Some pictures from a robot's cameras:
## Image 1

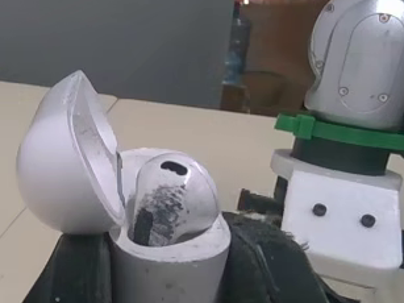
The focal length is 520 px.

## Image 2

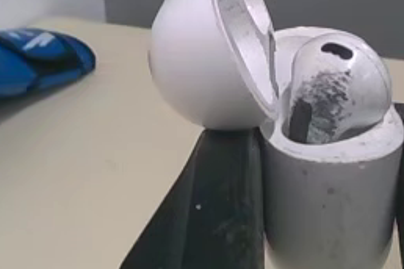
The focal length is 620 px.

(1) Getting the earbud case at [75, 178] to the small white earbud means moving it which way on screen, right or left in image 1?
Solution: right
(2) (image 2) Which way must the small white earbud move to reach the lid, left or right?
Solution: left
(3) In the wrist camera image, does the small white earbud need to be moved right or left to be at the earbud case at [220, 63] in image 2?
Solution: left
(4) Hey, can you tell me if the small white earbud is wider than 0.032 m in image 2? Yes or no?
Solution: No
